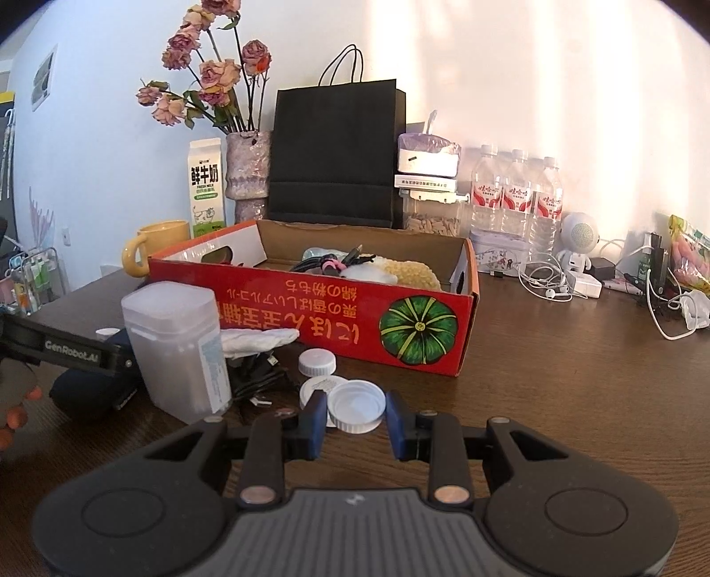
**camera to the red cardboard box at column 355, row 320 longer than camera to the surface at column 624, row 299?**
no

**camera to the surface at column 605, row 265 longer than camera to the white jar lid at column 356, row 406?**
yes

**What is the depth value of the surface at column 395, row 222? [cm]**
around 59.0cm

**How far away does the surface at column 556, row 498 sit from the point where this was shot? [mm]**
around 49mm

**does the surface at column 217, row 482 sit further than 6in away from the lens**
no

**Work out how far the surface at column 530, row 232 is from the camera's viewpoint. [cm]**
around 56.6cm

